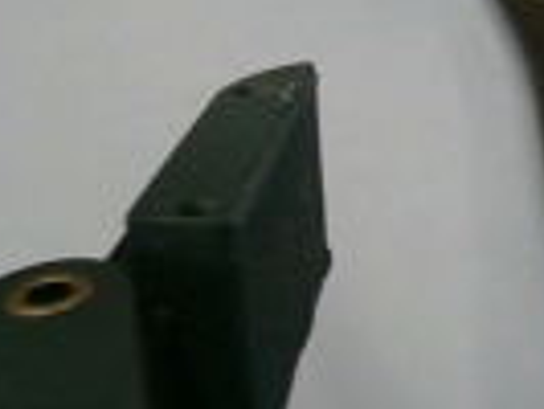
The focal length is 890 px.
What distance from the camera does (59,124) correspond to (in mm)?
236

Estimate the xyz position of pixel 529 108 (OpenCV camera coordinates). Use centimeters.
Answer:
(5.3, -2.0, 17.7)

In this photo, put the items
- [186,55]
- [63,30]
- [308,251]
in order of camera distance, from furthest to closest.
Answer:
[63,30]
[186,55]
[308,251]

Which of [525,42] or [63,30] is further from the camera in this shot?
[63,30]

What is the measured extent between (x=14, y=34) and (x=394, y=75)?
114 millimetres

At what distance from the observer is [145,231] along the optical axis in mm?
79

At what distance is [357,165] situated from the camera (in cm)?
19.1

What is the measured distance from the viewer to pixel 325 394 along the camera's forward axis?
0.17 metres

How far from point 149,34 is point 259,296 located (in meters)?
0.16

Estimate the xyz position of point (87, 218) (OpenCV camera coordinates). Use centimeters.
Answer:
(-4.0, 0.3, 21.9)

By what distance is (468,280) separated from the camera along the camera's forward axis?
6.66 inches

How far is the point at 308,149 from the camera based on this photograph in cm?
10.1

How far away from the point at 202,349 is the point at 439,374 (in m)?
0.09

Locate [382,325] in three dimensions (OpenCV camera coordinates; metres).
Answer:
(0.022, 0.023, 0.174)

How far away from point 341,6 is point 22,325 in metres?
0.15

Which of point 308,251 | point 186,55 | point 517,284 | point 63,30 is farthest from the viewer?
point 63,30

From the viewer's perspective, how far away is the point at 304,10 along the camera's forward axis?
21.5 centimetres

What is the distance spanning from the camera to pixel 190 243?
0.08 meters

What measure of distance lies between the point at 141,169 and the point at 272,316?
135mm

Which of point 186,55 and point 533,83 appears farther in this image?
point 186,55

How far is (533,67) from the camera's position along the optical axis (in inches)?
6.89
